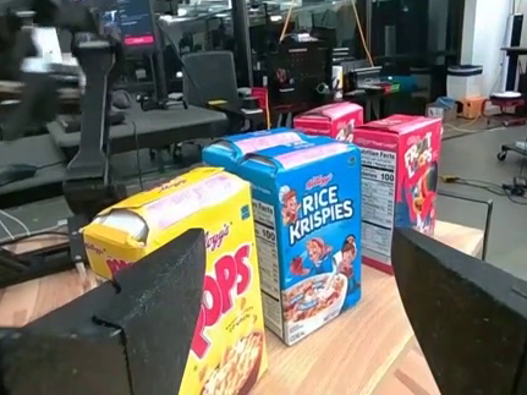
Fingers up or down in cam image for the boxes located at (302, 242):
Down
approach-axis distance from the gripper tips to the boxes:
144 mm
